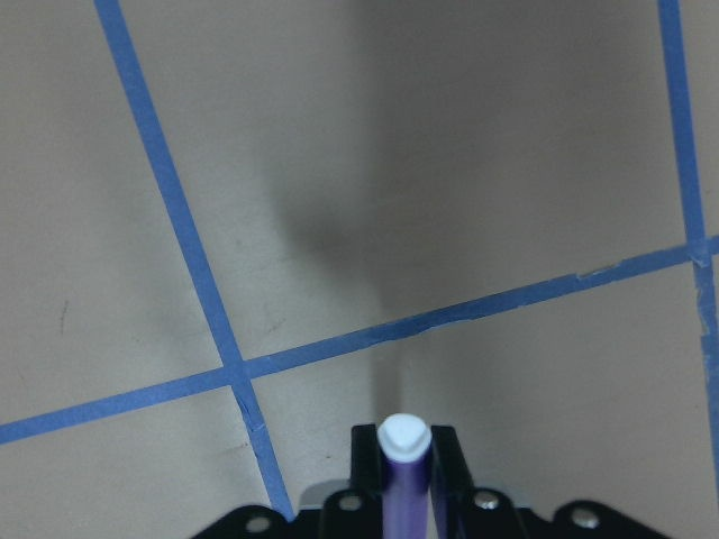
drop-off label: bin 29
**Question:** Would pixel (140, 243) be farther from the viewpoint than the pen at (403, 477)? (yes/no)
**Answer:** Yes

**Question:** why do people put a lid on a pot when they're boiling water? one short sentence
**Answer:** a lid keeps the heat in so the water boils faster.

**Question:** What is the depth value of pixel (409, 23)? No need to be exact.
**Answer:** 232 mm

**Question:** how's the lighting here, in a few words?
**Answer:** dim, with soft shadows

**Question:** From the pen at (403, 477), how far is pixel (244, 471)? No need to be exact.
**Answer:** 174 mm

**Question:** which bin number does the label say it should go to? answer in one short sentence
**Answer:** the label says it should go to bin 29.

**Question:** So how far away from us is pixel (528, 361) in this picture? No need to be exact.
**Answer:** 270 mm

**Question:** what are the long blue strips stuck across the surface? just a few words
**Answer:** strips of blue tape

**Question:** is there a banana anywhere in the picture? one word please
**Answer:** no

